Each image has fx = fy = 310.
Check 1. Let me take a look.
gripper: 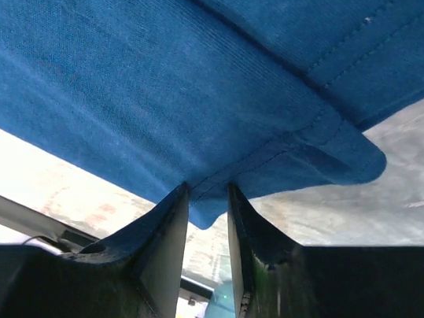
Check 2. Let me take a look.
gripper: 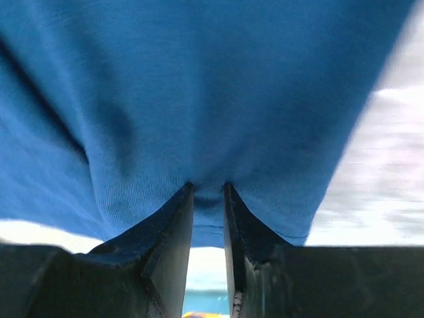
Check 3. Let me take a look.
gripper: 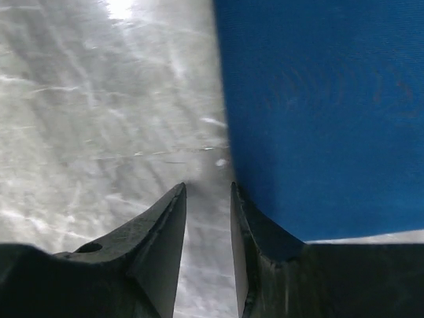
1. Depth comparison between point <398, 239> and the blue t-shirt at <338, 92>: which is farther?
Point <398, 239>
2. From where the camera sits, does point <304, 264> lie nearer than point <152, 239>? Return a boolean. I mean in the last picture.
True
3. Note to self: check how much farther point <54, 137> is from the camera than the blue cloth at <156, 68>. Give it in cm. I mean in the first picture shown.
4.7 centimetres
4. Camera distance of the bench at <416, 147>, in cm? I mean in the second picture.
11.2 centimetres
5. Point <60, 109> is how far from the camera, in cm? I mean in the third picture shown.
14.1 centimetres
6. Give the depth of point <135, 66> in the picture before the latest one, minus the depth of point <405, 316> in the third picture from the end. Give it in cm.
7.0 centimetres
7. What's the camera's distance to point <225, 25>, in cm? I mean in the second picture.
8.4 centimetres
